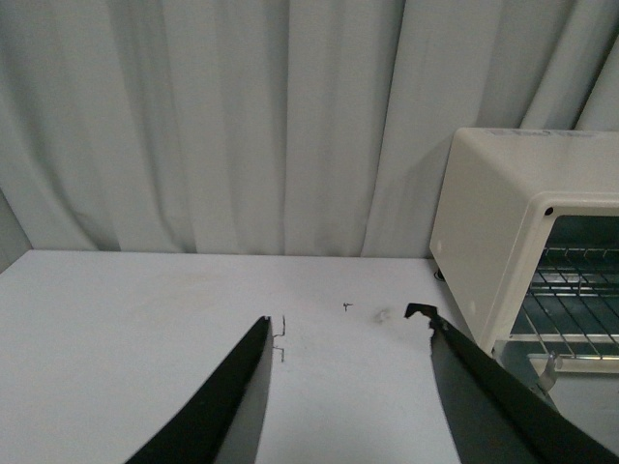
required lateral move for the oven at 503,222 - right
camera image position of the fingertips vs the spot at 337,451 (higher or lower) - higher
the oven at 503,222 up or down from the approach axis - down
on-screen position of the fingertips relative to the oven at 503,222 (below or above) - below
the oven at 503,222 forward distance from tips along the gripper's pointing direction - 231mm
